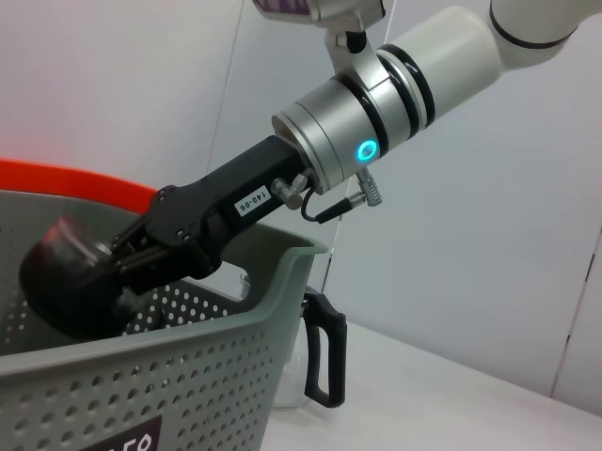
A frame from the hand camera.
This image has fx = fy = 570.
What's the 3D distance the cup at (60,287) to the point at (53,17)?
(a) 0.059 meters
(b) 0.247 meters
(c) 0.120 meters
b
How far away from the viewer does the cup at (60,287) sit?
(a) 0.697 meters
(b) 0.328 meters
b
Find the distance between the point at (53,17) and the camera.
(a) 0.459 meters
(b) 0.980 meters
a
From the camera, how far is the point at (448,64)?
(a) 0.767 meters
(b) 1.148 meters
(c) 0.342 meters
(d) 0.512 meters
c
Tell me how far into the scene the point at (146,241) sits, measured from the camera.
(a) 0.194 meters
(b) 0.348 meters
b
nearer the camera? the point at (583,214) or the point at (178,67)
(a) the point at (178,67)
(b) the point at (583,214)
a
Could you work out the distance between the point at (583,214) and the point at (120,117)?
(a) 0.349 meters
(b) 0.629 meters
b
